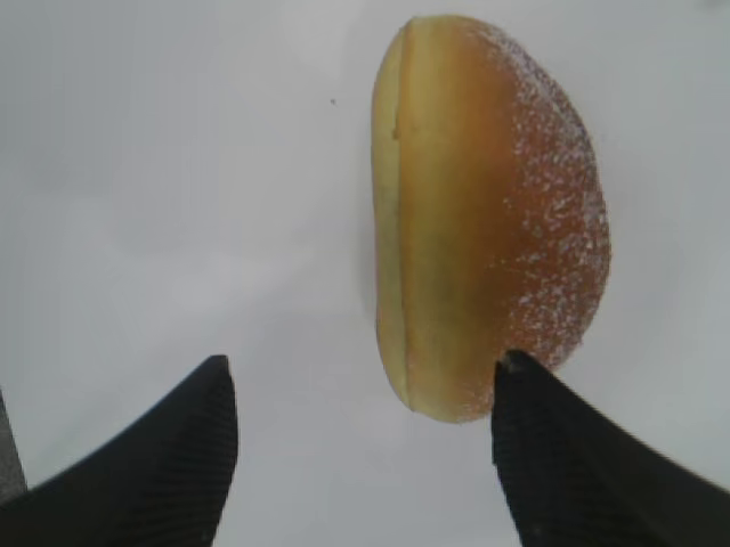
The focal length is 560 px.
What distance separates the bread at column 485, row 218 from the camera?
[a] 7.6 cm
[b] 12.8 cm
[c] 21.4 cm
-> b
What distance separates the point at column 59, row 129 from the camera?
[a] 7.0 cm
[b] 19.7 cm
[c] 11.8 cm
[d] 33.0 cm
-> b
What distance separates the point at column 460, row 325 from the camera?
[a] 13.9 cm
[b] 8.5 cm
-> a
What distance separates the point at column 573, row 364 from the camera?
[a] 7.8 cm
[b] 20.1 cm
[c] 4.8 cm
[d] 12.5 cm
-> b
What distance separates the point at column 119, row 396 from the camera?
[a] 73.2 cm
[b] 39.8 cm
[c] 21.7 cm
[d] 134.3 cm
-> c
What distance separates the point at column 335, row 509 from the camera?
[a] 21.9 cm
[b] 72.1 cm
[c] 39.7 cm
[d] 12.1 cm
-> a
